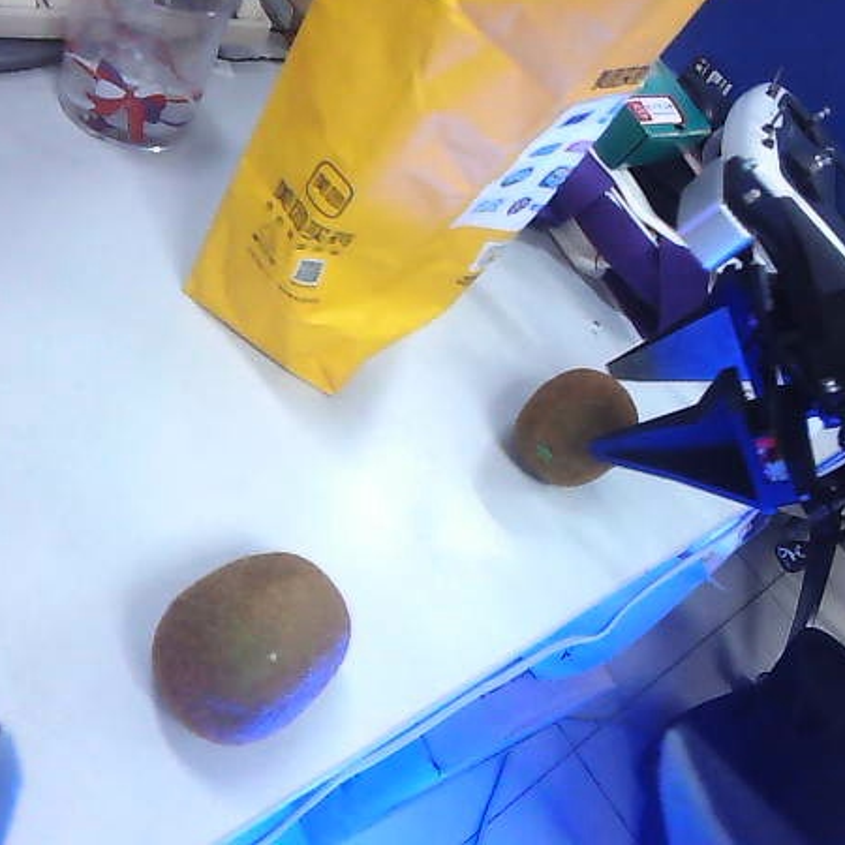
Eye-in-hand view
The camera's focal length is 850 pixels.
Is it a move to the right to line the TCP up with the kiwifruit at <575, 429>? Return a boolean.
true
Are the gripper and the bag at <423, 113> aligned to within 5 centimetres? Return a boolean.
true
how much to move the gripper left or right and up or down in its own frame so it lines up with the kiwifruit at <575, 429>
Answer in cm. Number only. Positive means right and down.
(8.7, 14.6)
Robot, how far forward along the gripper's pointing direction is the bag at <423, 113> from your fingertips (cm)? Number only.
25.8
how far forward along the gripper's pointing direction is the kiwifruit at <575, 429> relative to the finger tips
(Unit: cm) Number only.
30.9
